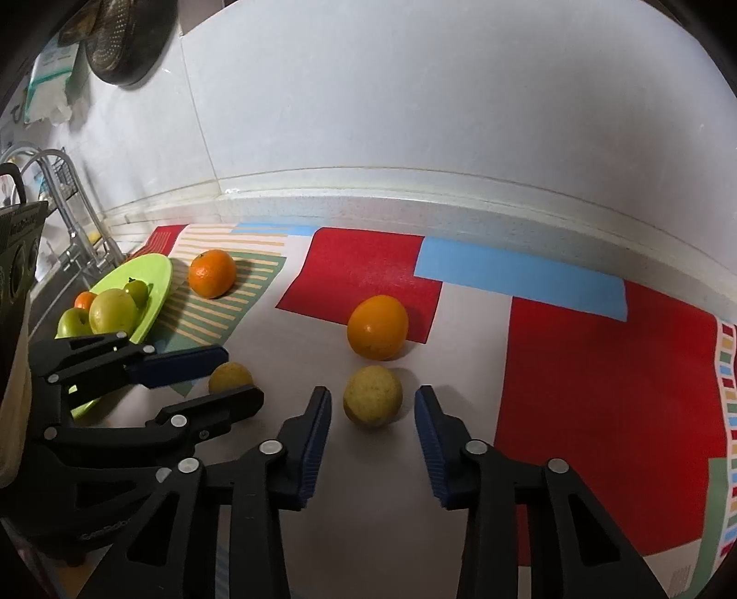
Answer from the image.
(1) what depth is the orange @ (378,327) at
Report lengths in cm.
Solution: 13.9 cm.
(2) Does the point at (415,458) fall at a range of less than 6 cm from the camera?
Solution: No.
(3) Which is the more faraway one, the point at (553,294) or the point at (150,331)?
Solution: The point at (150,331).
